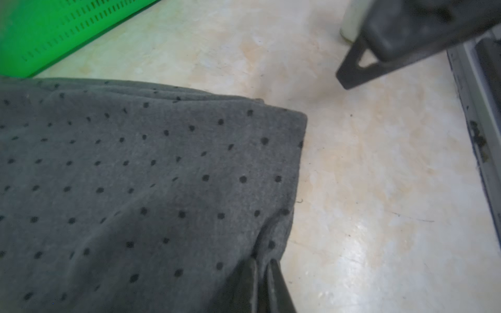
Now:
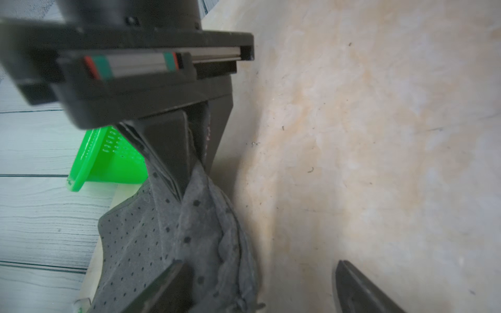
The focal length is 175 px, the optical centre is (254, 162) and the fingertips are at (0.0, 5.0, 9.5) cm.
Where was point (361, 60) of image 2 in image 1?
[357, 133]
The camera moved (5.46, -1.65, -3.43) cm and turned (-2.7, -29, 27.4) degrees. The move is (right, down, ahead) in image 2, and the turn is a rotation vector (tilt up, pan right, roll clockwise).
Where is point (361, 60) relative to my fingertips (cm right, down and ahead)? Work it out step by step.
In image 1: (357, 133)
Lens distortion: small
With the camera's turn undone = (357, 133) rotated by (2.7, 29, -27.4) degrees = (494, 1)
Parallax in x = 494 − 361 = 133 px
Pixels from centre = 494 − 254 = 240 px
Depth = (focal length × move right − pixels from centre × move ahead) / parallax = (175 × 5.46 − 240 × (-3.43)) / 133 = (955.5 − (-823.2)) / 133 = 1778.7 / 133 = 13.4 cm
Right of the camera ≈ 8.2 cm
Down from the camera ≈ -7.3 cm
From the fingertips = (right, down, depth) − fingertips = (8.2, -7.3, 13.4) − (0.0, 5.0, 9.5) = (8.2, -12.3, 3.9) cm
Is that point where the fingertips would close? no
